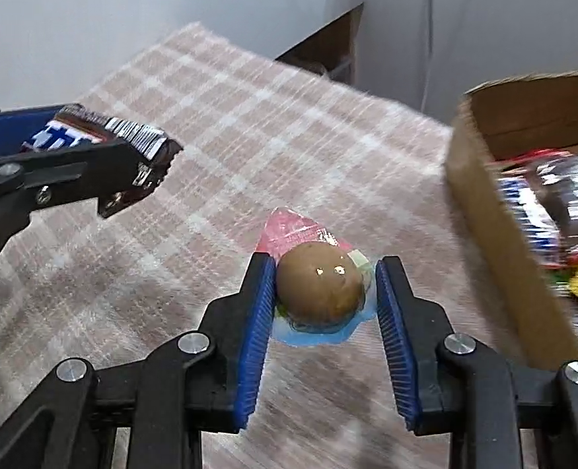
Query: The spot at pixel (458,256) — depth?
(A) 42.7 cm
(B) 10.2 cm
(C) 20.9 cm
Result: C
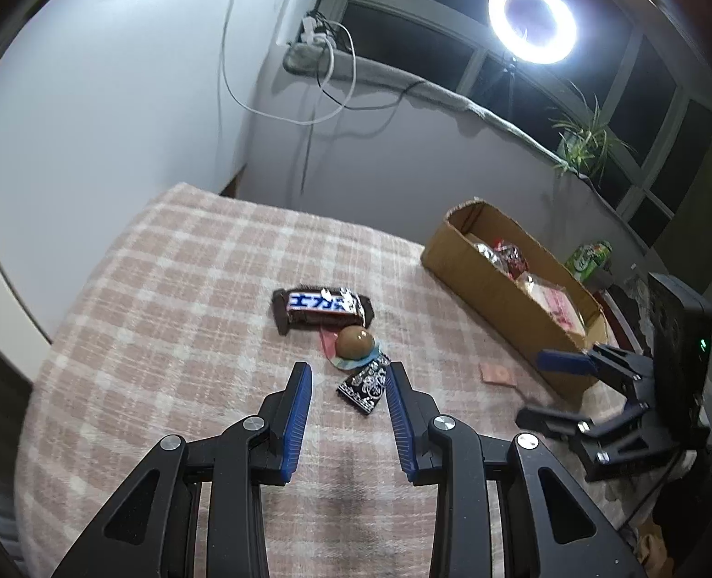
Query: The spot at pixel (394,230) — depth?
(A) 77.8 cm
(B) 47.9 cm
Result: A
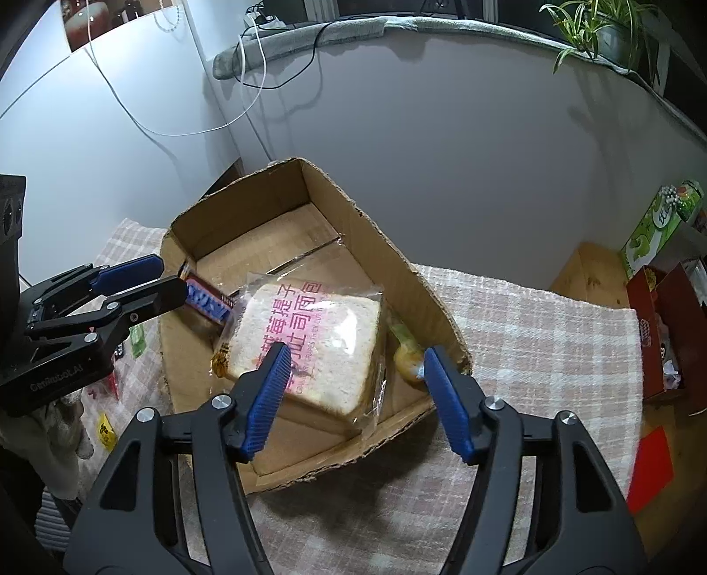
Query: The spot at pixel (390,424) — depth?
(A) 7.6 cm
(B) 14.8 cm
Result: B
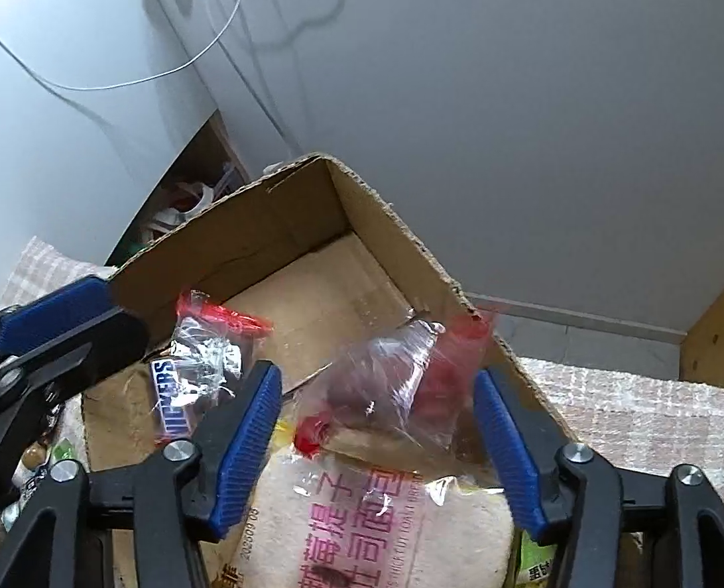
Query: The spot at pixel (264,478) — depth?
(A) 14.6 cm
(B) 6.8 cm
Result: A
